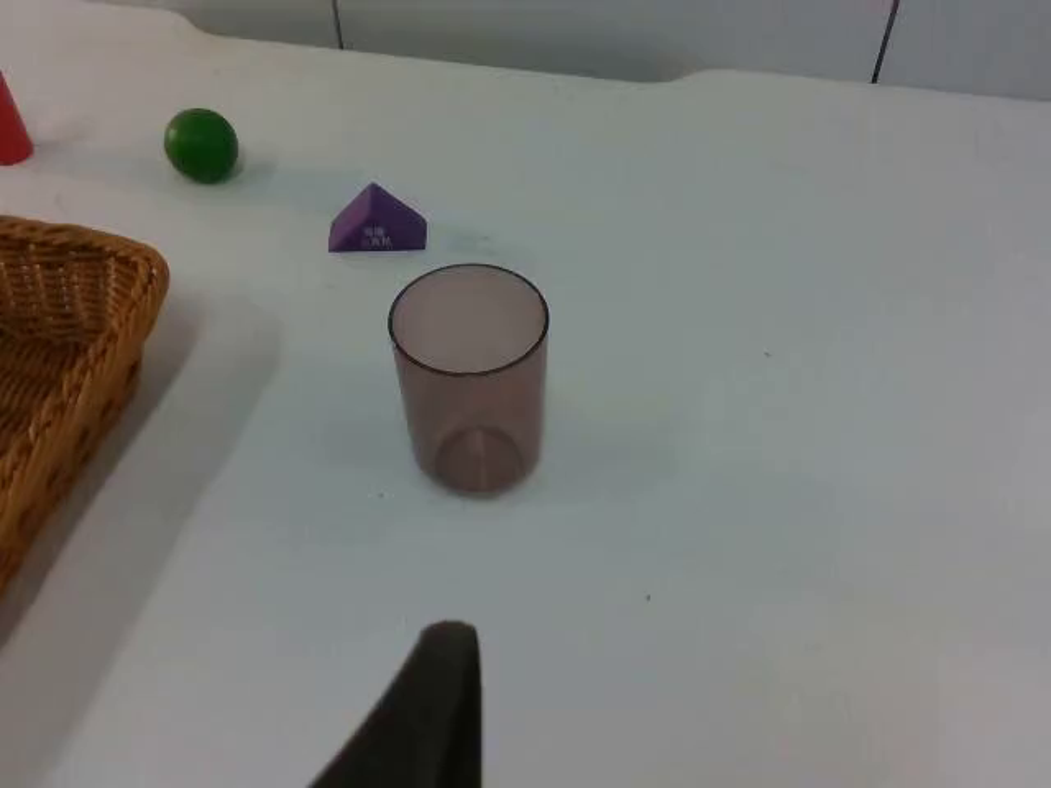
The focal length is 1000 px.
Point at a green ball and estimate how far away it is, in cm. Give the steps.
Location: (199, 135)
Edge pixels: (165, 146), (237, 146)
Span in the image = 237 − 165 = 72 px
Real span ≈ 4.3 cm
Distance from the camera = focal length × real span / span in the image = 1000 × 4.3 / 72 = 59.7 cm
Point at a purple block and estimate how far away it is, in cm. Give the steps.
Location: (378, 222)
Edge pixels: (336, 218), (420, 215)
Span in the image = √((420 − 336)² + (218 − 215)²) = 84 px
Real span ≈ 5.1 cm
Distance from the camera = focal length × real span / span in the image = 1000 × 5.1 / 84 = 60.7 cm
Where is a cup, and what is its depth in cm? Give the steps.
Location: (465, 324)
Edge pixels: (468, 265), (468, 491)
Span in the image = 491 − 265 = 226 px
Real span ≈ 10.6 cm
Distance from the camera = focal length × real span / span in the image = 1000 × 10.6 / 226 = 46.9 cm
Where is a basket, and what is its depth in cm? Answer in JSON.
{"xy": [82, 291], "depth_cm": 53.7}
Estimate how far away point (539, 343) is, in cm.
41.3
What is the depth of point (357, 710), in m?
0.41
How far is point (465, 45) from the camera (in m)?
0.78
